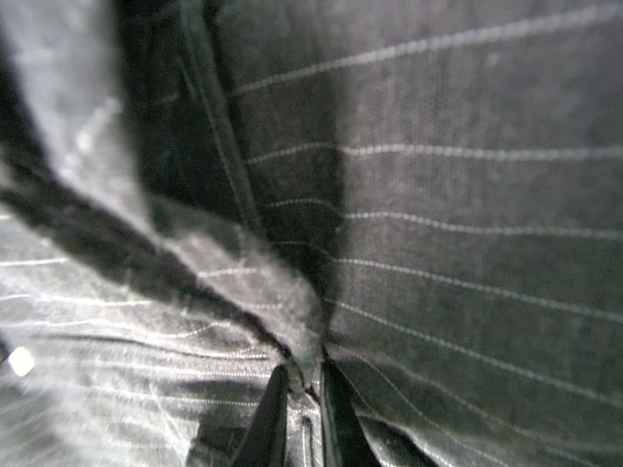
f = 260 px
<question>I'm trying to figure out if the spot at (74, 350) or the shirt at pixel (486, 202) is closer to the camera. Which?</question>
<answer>the shirt at pixel (486, 202)</answer>
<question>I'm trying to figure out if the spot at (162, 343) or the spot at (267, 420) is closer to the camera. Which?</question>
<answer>the spot at (267, 420)</answer>
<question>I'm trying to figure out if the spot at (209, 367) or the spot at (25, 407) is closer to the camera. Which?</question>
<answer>the spot at (209, 367)</answer>
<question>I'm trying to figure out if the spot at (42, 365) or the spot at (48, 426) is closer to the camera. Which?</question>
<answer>the spot at (42, 365)</answer>
